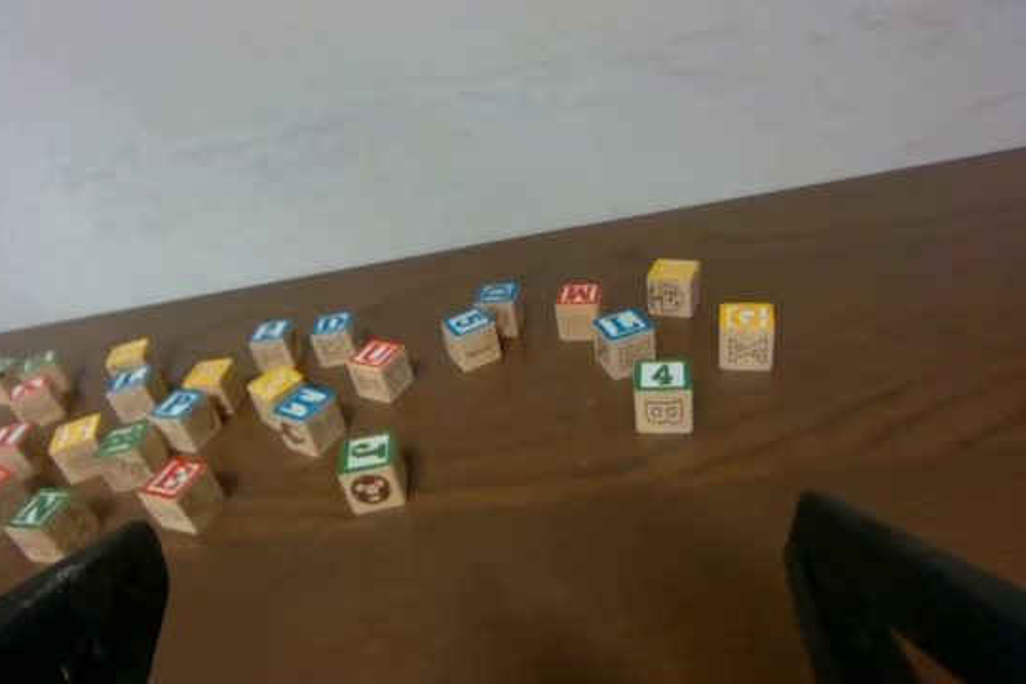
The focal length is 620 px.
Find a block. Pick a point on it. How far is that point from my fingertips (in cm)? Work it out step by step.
Where the fingertips would meet: at (458, 565), depth ≈ 9.5 cm
Block: at (745, 316), depth ≈ 37.2 cm
Ahead = object depth - fingertip depth = 37.2 - 9.5 = 27.7 cm
Right of the fingertips ≈ 17.3 cm
Down from the fingertips ≈ -4.8 cm
Total distance = √(ahead² + right² + down²) = √(27.7² + 17.3² + (-4.8)²) = 33.0 cm
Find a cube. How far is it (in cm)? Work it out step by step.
Location: (371, 466)
Opposite edges: (364, 438), (379, 511)
Size in pixels = √((379 - 364)² + (511 - 438)²) = 75 px
True size ≈ 4.0 cm
Depth = focal length · true size / size in pixels = 620 · 4.0 / 75 = 33.1 cm
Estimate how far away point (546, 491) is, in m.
0.327
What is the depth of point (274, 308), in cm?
59.1
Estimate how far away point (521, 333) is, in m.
0.464
